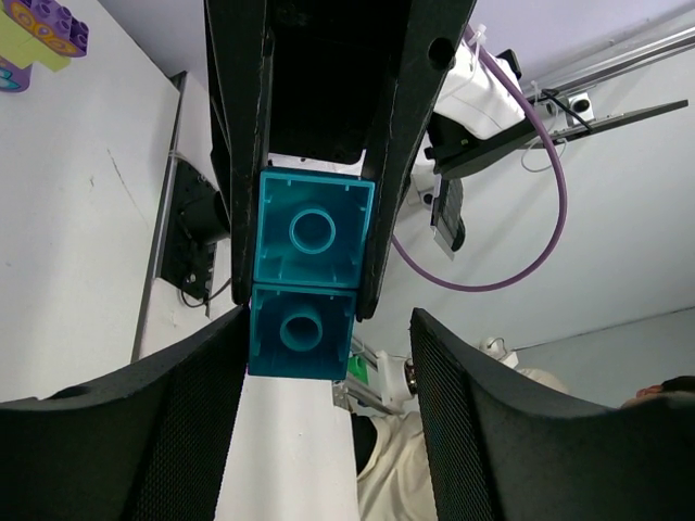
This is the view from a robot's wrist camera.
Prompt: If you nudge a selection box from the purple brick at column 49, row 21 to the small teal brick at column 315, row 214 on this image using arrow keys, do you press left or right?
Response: Right

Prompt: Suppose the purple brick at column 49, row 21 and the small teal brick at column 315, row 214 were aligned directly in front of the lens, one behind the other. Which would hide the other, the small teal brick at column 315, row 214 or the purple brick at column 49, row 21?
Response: The small teal brick

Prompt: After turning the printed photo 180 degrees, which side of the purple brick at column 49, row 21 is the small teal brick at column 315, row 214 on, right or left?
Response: Left

